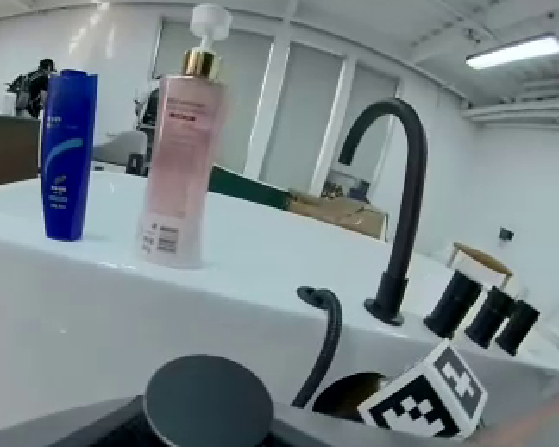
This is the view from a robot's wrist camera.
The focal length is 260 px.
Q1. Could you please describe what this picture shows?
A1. A wrist or gripper camera view shows two bottles and black fixtures on the rim of a white tub in a bright, white-walled room.

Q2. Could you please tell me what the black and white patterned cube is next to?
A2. The patterned cube is below the black cylindrical knobs, next to the white tub's side.

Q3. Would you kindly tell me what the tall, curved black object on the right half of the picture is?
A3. A black faucet

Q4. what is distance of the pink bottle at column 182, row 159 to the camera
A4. 0.222 m

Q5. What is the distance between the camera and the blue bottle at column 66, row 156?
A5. 0.196 m

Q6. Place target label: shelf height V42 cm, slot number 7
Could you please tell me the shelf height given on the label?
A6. V42 cm

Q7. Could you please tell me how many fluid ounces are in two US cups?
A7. There are 16 US fluid ounces in two US cups.

